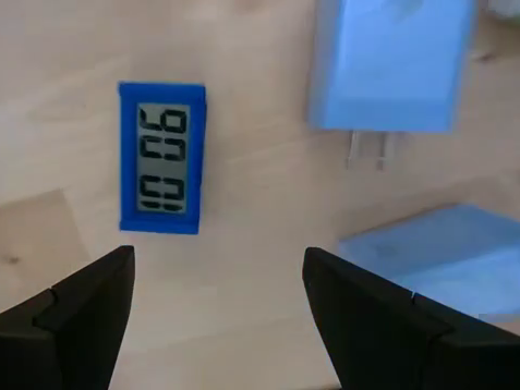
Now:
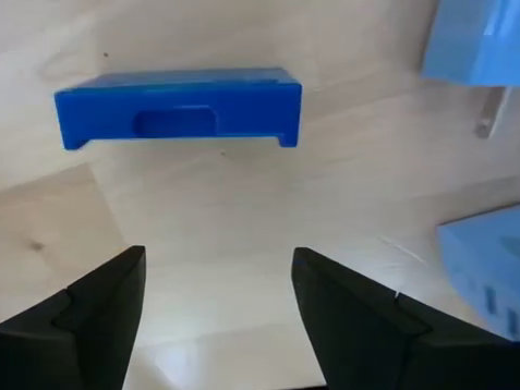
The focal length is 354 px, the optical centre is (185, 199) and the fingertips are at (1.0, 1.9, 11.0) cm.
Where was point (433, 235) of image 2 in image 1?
[336, 250]
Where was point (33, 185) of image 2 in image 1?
[14, 205]
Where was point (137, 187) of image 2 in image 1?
[101, 210]
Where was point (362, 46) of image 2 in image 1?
[266, 104]
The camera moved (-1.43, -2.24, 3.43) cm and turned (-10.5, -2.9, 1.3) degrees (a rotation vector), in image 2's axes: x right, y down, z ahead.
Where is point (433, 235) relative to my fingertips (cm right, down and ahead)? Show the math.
Match in image 1: (336, 250)
Lens distortion: small
With the camera's turn undone = (336, 250) rotated by (10.5, 2.9, -1.3) degrees = (357, 181)
Disparity in x = 357 - 433 = -76 px
Pixels from centre = 357 - 185 = 172 px
Depth = (focal length * move right - pixels from centre * move ahead) / disparity = (354 * (-1.43) - 172 * 3.43) / (-76) = (-506.22 - 589.96) / (-76) = -1096.18 / (-76) = 14.4 cm
Right of the camera = (x - centre x) * depth / focal length = (433 - 185) * 14.4 / 354 = 10.1 cm
Down from the camera = (y - centre y) * depth / focal length = (235 - 199) * 14.4 / 354 = 1.5 cm
Offset = (right, down, depth) - fingertips = (10.1, 1.5, 14.4) - (1.0, 1.9, 11.0) = (9.1, -0.4, 3.4) cm
Between the fingers? no
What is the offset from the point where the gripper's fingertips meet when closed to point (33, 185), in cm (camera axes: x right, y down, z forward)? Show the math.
Match in image 1: (14, 205)
Lens distortion: small
With the camera's turn undone = (14, 205) rotated by (10.5, 2.9, -1.3) degrees = (33, 144)
Disparity in y = 144 - 185 = -41 px
Pixels from centre = 144 - 199 = -55 px
Depth = (focal length * move down - pixels from centre * move ahead) / disparity = (354 * (-2.24) - (-55) * 3.43) / (-41) = (-792.96 - (-188.65)) / (-41) = -604.31 / (-41) = 14.7 cm
Right of the camera = (x - centre x) * depth / focal length = (33 - 185) * 14.7 / 354 = -6.3 cm
Down from the camera = (y - centre y) * depth / focal length = (185 - 199) * 14.7 / 354 = -0.6 cm
Offset = (right, down, depth) - fingertips = (-6.3, -0.6, 14.7) - (1.0, 1.9, 11.0) = (-7.3, -2.5, 3.7) cm
Between the fingers? no
